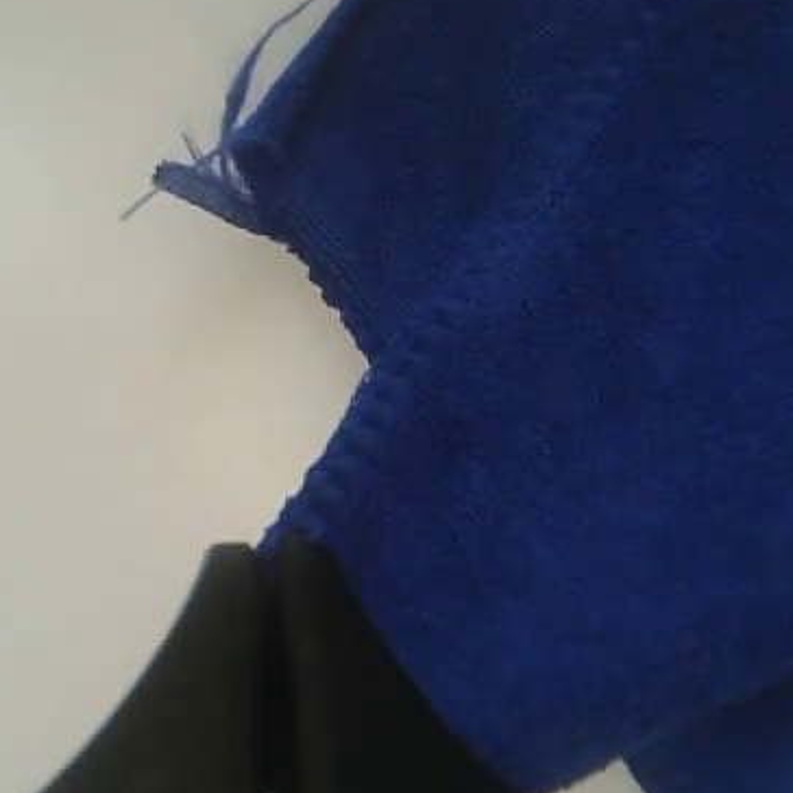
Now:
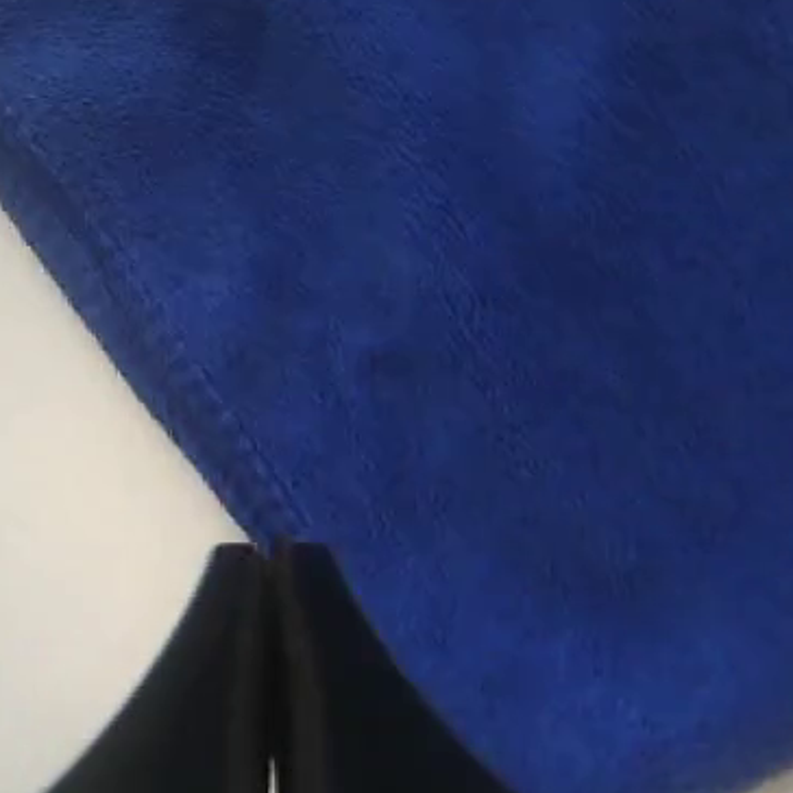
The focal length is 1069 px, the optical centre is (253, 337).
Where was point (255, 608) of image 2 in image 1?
on the gripper
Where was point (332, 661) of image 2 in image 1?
on the gripper
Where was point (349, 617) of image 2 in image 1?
on the gripper
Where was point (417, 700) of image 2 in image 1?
on the gripper
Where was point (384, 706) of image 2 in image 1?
on the gripper
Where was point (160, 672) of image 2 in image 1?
on the gripper
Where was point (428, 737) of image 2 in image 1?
on the gripper
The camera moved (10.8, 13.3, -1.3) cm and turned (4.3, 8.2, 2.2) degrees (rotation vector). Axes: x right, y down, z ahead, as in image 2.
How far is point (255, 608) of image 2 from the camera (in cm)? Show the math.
Match in image 1: it moves with the camera, so can't triangulate
Depth ≈ 9.9 cm
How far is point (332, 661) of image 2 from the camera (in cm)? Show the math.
Match in image 1: it moves with the camera, so can't triangulate
Depth ≈ 8.9 cm
